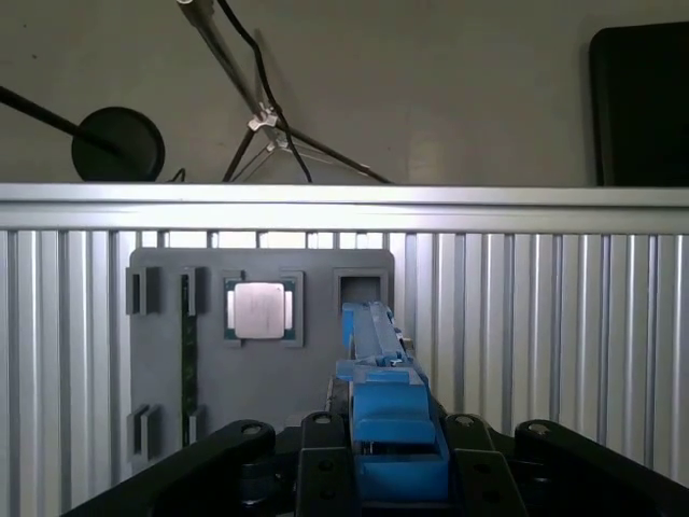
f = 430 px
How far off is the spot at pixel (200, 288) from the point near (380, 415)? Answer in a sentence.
The estimated distance from the spot at pixel (200, 288) to the point near (380, 415) is 24.7 centimetres.
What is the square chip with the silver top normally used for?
It is a computer processor, used to run a computer's instructions.
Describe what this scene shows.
A gripper with blue fingers reaches over a grey fixture that sits on a ribbed metal surface. The fixture holds a square silver computer chip and a narrow green circuit board. Beyond the metal edge there is a plain floor with a stand, a round black base and a dark object.
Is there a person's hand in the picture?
No, there isn't.
